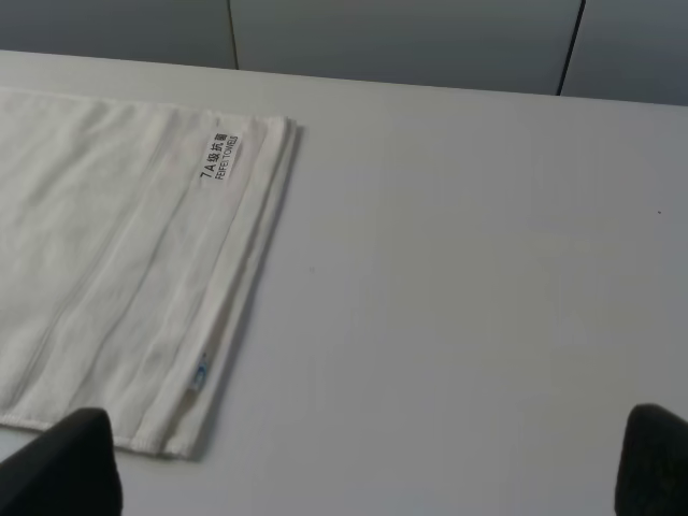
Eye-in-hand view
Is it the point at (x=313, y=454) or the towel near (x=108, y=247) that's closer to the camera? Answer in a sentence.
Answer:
Depth-wise, of the point at (x=313, y=454) and the towel near (x=108, y=247), the nearer is the point at (x=313, y=454).
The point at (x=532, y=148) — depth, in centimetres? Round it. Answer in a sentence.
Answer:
Relative to the camera, the point at (x=532, y=148) sits at a depth of 58 cm.
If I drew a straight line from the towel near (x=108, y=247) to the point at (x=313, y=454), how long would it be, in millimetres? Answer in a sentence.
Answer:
The direct distance between the towel near (x=108, y=247) and the point at (x=313, y=454) works out to 224 mm.
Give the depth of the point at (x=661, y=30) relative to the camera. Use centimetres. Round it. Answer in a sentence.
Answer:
The camera is separated from the point at (x=661, y=30) by 69 cm.
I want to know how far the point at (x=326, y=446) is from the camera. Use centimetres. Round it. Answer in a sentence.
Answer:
Looking through the camera, the point at (x=326, y=446) is about 40 cm away.
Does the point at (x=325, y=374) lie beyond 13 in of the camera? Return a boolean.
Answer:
true
